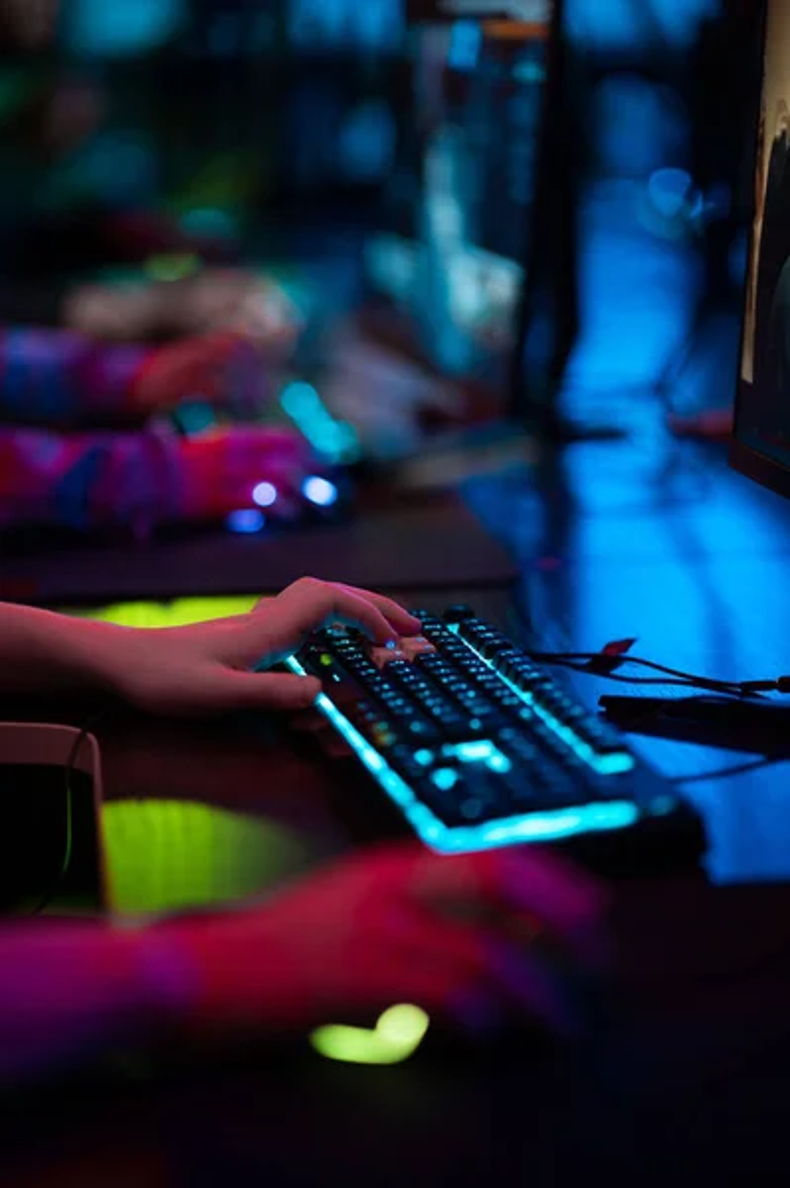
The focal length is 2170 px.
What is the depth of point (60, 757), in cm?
150.9
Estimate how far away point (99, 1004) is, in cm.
108.1
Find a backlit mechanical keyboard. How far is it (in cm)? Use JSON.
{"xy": [480, 739], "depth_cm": 134.9}
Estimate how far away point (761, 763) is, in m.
1.427
